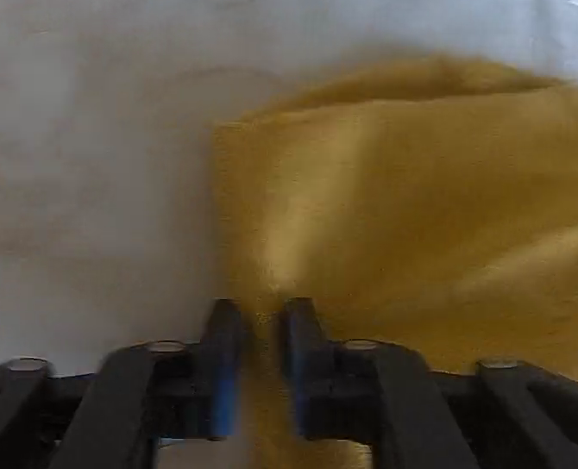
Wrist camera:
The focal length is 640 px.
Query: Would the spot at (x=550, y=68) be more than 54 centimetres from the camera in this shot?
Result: no
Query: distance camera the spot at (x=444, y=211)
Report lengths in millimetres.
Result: 160
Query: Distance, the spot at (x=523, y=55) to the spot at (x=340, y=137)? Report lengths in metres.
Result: 0.102
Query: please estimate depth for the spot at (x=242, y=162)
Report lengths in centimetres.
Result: 15.6
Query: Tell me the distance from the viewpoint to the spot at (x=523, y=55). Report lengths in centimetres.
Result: 21.7
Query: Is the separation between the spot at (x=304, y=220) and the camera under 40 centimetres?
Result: yes
